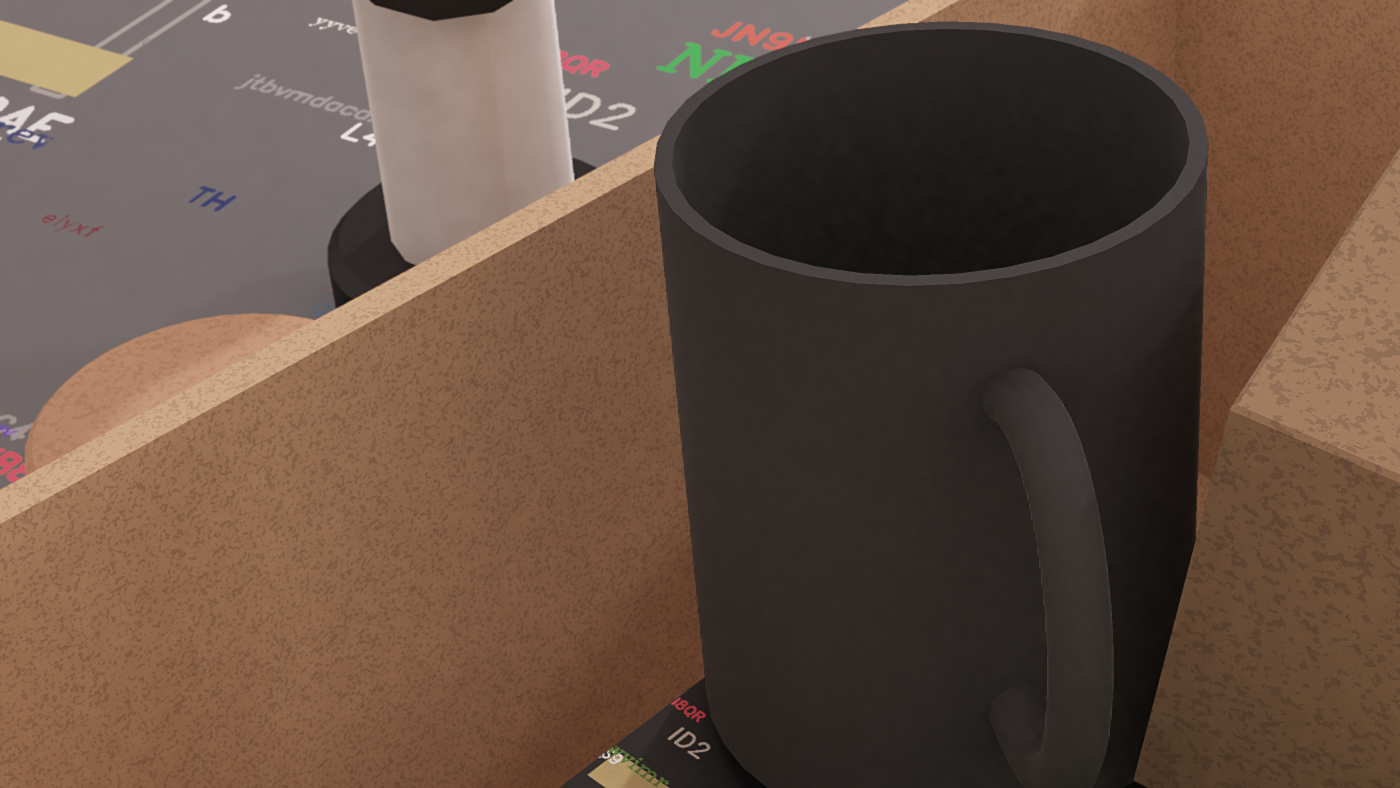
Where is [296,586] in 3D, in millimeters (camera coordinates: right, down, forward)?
(-76, 36, 497)

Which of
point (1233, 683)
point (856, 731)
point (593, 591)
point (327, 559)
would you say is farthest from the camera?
point (593, 591)

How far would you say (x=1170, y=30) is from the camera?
2.063 feet

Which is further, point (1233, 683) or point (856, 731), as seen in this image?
point (856, 731)

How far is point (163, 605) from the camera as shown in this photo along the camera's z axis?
475 millimetres

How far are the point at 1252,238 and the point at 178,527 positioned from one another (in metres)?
0.29

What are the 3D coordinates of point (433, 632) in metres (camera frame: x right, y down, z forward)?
(-0.054, 0.048, 0.530)

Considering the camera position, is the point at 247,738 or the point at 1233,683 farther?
the point at 247,738

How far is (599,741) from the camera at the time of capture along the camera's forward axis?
22.96 inches

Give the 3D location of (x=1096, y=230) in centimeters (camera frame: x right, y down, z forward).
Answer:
(7.2, -3.0, 47.6)

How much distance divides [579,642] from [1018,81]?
166 millimetres

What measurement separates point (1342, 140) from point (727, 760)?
22.7 cm

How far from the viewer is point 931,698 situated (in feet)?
1.45

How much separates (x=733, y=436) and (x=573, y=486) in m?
0.12

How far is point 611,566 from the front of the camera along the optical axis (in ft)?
1.84

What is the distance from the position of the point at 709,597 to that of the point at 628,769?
4.1 cm

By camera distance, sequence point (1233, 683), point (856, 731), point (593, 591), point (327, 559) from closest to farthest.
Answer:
1. point (1233, 683)
2. point (856, 731)
3. point (327, 559)
4. point (593, 591)

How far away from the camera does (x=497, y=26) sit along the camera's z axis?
69.6cm

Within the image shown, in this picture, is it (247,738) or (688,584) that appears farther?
(688,584)

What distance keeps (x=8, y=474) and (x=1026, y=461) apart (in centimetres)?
42.3

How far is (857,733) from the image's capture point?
450 millimetres

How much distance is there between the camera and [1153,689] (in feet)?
1.51

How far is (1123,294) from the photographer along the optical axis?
40.8 centimetres
